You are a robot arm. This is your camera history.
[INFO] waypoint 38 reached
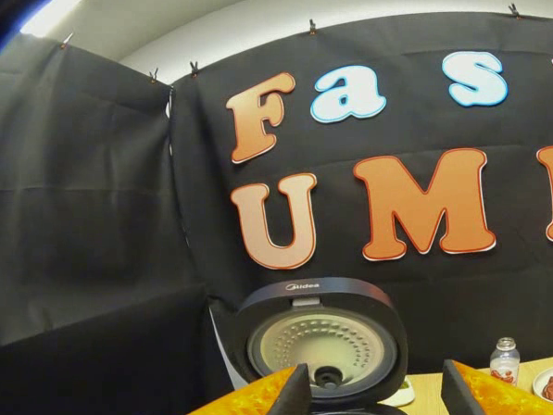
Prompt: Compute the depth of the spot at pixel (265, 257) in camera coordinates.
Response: 98.3 cm

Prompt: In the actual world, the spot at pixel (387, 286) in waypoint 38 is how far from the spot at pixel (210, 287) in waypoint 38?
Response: 68.2 cm

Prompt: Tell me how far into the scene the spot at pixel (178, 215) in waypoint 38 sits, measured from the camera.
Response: 114.1 cm

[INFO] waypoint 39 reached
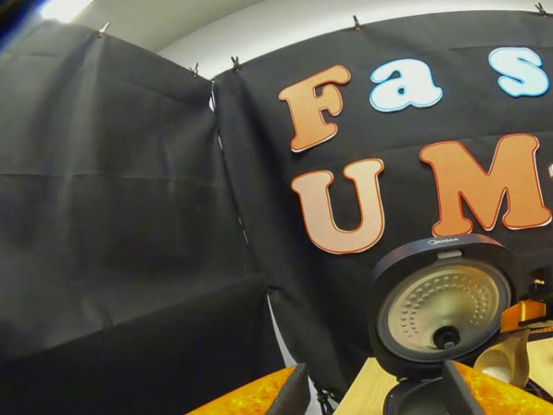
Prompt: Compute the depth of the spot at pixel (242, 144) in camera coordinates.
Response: 117.4 cm

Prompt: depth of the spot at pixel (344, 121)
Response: 94.7 cm

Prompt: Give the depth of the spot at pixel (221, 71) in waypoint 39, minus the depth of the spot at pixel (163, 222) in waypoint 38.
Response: 25.7 cm

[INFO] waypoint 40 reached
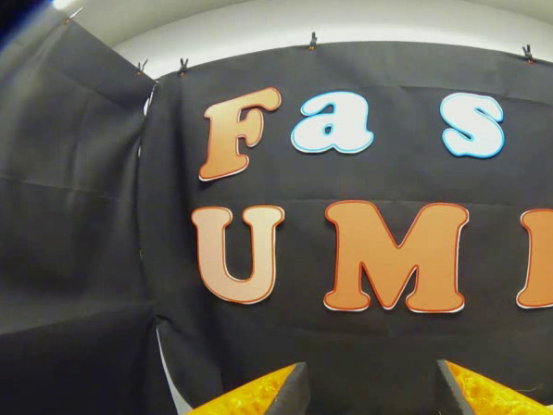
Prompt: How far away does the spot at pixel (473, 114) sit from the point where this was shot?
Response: 64.1 cm

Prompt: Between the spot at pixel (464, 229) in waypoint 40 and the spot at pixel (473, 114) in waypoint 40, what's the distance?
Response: 37.1 cm

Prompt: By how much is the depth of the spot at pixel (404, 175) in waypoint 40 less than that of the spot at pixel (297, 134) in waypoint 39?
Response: 35.2 cm

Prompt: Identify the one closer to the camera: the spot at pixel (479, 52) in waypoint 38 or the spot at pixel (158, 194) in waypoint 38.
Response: the spot at pixel (479, 52) in waypoint 38

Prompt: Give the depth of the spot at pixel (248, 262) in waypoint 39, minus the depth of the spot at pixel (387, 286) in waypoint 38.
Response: 35.0 cm

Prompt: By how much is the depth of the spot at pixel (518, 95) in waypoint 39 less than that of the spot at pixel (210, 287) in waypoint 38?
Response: 50.5 cm

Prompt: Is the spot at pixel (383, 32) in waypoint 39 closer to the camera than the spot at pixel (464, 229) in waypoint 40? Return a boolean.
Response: false

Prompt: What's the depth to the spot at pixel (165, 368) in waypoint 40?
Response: 95.9 cm

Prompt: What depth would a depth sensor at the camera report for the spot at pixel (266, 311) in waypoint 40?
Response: 81.6 cm

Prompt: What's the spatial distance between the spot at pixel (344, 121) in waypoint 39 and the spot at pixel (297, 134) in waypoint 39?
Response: 18.0 cm

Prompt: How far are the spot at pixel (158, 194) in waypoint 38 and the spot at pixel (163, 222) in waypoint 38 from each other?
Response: 12.3 cm

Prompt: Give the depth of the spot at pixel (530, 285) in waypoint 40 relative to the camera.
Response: 50.3 cm

